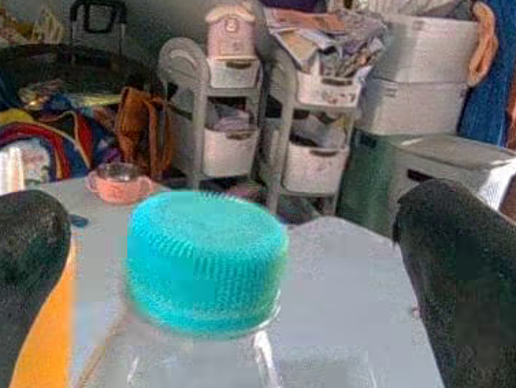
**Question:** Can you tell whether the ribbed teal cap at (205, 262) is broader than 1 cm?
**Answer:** Yep

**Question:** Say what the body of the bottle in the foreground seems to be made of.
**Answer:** It seems to be made of clear plastic.

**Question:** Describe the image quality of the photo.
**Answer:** Grainy and somewhat blurry

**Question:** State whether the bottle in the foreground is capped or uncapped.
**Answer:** Capped

